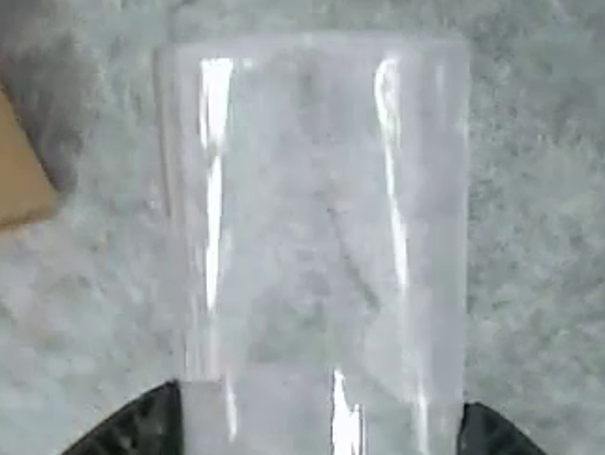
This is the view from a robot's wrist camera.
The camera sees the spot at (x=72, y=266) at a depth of 22.1 centimeters.
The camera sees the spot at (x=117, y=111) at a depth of 21.6 centimeters.
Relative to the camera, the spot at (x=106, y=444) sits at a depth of 11.6 centimeters.
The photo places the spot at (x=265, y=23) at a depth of 20.9 centimeters.
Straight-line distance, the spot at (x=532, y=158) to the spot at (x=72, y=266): 11.9 centimeters.
